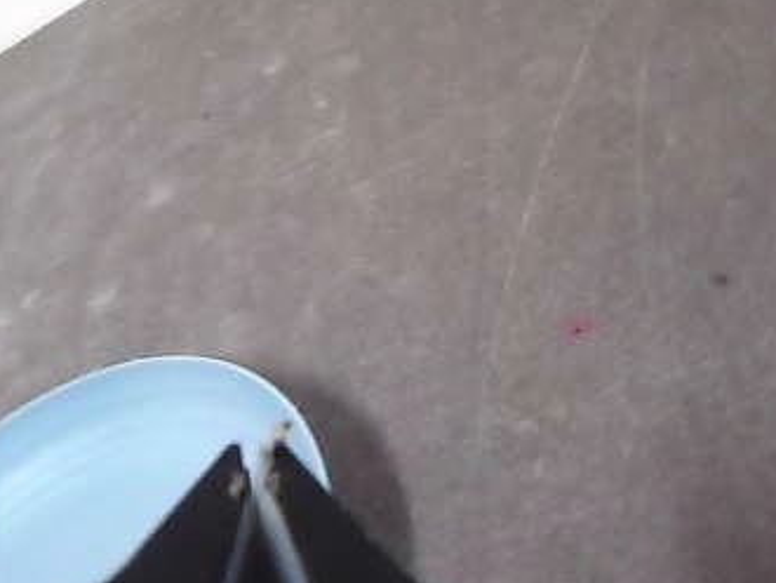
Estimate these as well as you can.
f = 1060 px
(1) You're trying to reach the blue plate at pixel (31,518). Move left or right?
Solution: left
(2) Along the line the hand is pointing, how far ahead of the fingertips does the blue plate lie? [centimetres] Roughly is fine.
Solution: 18
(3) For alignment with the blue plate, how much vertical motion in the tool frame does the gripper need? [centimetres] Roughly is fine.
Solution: 13 down
